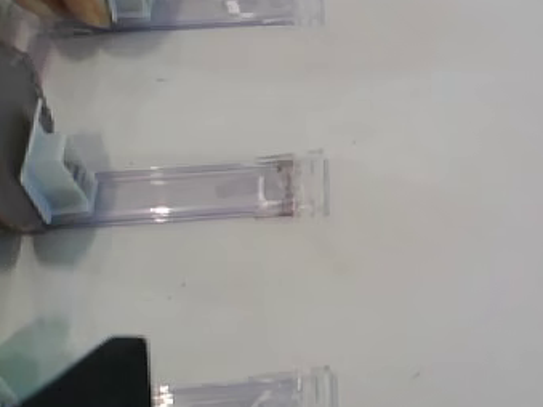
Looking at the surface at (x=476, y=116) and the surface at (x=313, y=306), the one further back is the surface at (x=476, y=116).
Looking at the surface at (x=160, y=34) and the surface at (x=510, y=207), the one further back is the surface at (x=160, y=34).
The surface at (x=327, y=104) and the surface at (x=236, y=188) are 74 mm apart.
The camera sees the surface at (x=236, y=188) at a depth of 389 mm.
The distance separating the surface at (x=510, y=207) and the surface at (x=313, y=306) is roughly 109 mm.
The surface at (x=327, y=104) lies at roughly 422 mm from the camera.
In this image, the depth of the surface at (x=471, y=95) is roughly 419 mm.
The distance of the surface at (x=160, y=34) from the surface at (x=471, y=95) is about 183 mm.
